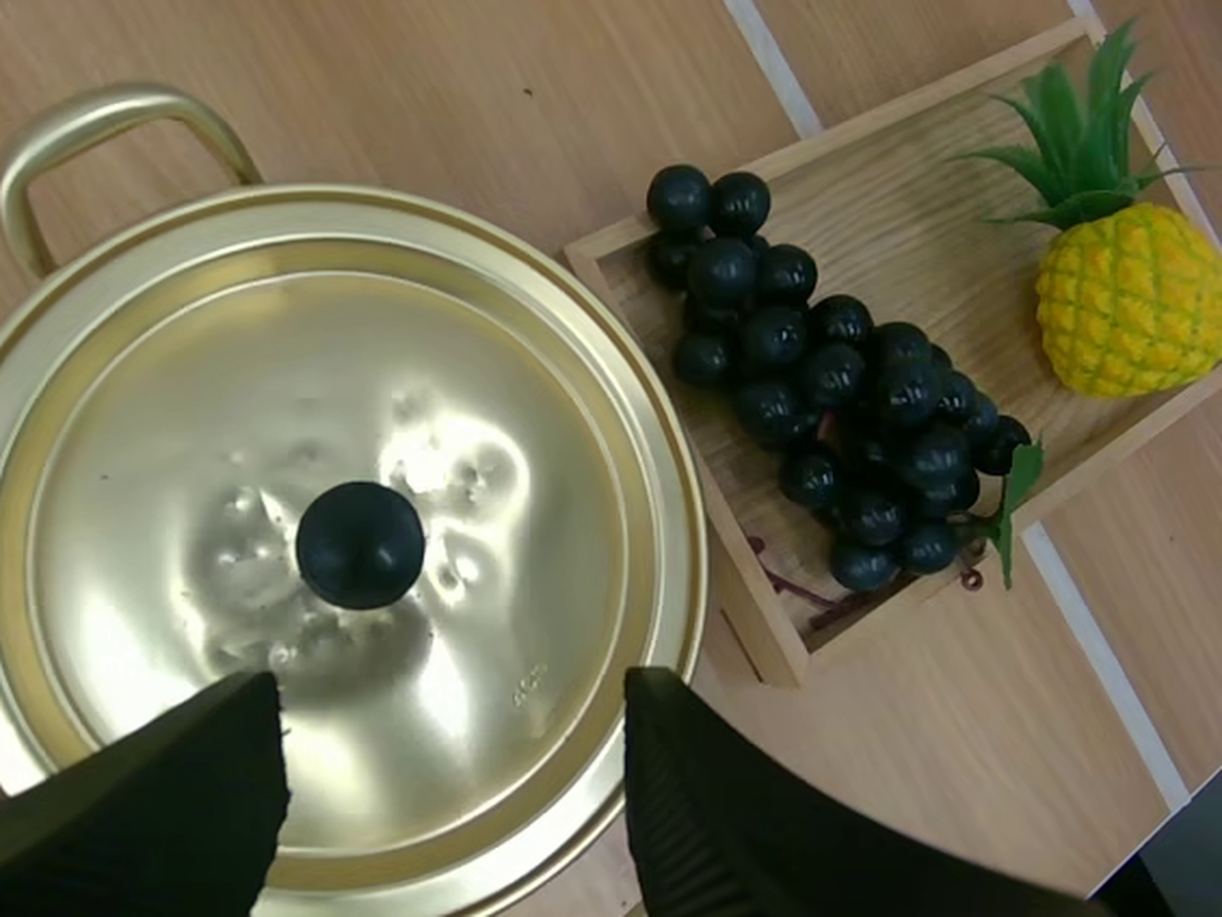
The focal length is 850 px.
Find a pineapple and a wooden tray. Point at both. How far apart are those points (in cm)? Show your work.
Pineapple: at (1127, 286), depth ≈ 28.7 cm
Wooden tray: at (872, 197), depth ≈ 32.2 cm
Gap in the image plane ≈ 8.6 cm
Depth gap = 32.2 − 28.7 = 3.5 cm
Straight-line distance = √(gap in the image plane² + depth gap²) = √(8.6² + 3.5²) = 9.3 cm
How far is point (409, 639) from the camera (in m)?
0.19
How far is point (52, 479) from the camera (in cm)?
17.8
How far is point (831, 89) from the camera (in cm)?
33.3
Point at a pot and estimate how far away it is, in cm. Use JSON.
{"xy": [321, 435], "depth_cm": 19.1}
